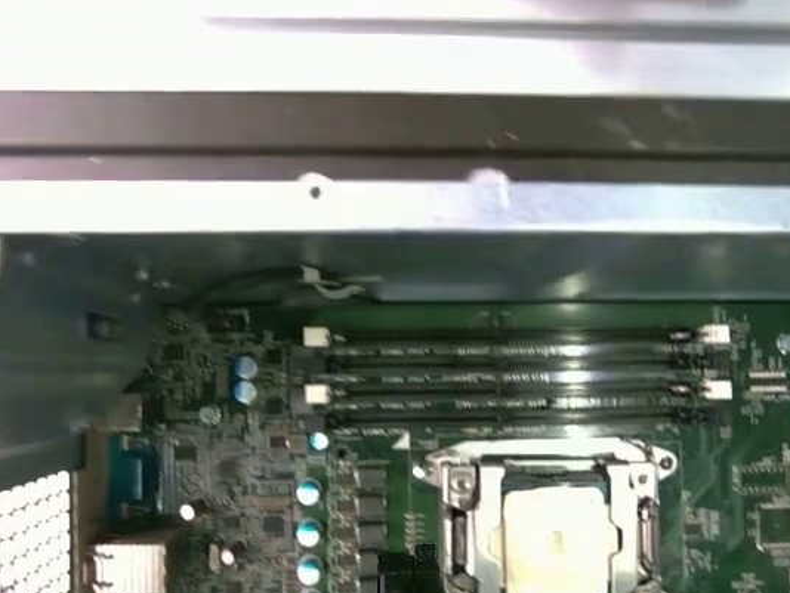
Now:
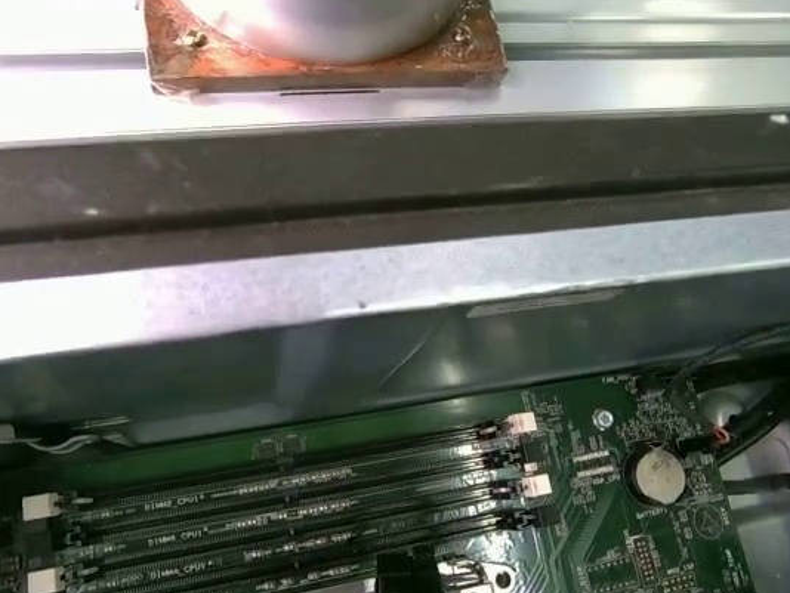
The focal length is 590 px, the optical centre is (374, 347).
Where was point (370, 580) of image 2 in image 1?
[556, 441]
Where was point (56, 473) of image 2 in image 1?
[314, 314]
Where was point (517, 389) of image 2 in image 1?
[710, 303]
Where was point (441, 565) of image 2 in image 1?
[616, 441]
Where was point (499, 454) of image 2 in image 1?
[687, 358]
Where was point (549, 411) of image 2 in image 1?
[736, 328]
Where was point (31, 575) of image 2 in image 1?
[308, 387]
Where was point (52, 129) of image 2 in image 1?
[317, 6]
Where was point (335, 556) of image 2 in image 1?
[529, 417]
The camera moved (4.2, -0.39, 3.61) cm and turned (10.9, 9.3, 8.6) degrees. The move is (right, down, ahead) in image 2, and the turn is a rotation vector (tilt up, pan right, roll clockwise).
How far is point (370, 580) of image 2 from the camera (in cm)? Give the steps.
In image 1: (556, 441)
Lens distortion: small
With the camera's turn undone = (556, 441) rotated by (-10.9, -9.3, -8.6) degrees = (481, 533)
Disparity in x = 481 - 370 = 111 px
Pixels from centre = 481 - 374 = 107 px
Depth = (focal length · move right - pixels from centre · move ahead) / disparity = (590 · 4.2 - 107 · 3.61) / 111 = (2478 - 386.27) / 111 = 2091.73 / 111 = 18.8 cm
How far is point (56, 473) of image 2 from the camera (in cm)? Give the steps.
In image 1: (314, 314)
Lens distortion: small
With the camera's turn undone = (314, 314) rotated by (-10.9, -9.3, -8.6) degrees = (218, 445)
Disparity in x = 218 - 56 = 162 px
Pixels from centre = 218 - 374 = -156 px
Depth = (focal length · move right - pixels from centre · move ahead) / disparity = (590 · 4.2 - (-156) · 3.61) / 162 = (2478 - (-563.16)) / 162 = 3041.16 / 162 = 18.8 cm
